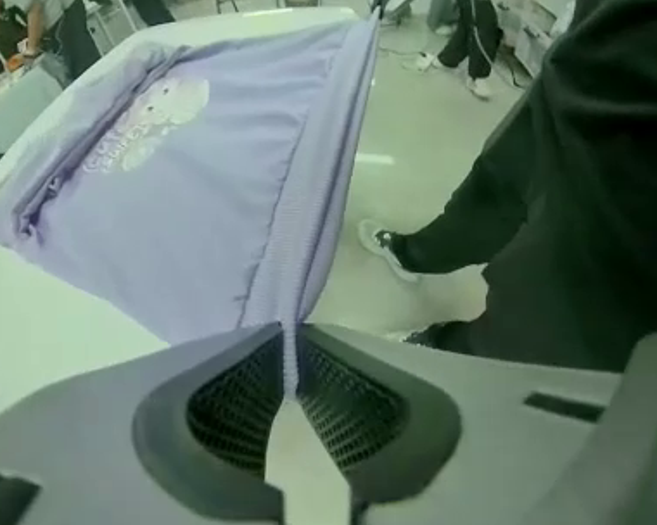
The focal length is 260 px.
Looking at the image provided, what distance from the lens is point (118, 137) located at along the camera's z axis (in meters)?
0.232

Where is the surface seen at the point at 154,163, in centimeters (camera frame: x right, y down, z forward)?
(-18.1, -9.8, 22.0)

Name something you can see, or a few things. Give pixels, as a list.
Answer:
- cloth (229, 196)

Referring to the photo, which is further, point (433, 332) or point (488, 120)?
point (488, 120)

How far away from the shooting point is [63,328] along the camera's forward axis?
0.566ft

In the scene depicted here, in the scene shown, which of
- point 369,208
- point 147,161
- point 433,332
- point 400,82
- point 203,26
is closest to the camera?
point 147,161

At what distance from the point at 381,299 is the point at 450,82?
62.54 inches

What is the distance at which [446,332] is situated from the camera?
2.429 feet

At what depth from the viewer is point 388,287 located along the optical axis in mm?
996

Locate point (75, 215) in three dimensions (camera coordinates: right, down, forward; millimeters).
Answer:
(-271, -37, 200)

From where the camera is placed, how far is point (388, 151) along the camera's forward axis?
4.087 feet

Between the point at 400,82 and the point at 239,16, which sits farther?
the point at 400,82

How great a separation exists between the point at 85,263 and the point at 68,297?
40 mm

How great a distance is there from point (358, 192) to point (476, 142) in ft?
2.558

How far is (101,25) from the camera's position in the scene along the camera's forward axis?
5.531 feet

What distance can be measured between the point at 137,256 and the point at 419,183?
3.951ft

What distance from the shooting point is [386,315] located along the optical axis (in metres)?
0.959

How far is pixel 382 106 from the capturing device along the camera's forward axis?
1376 mm
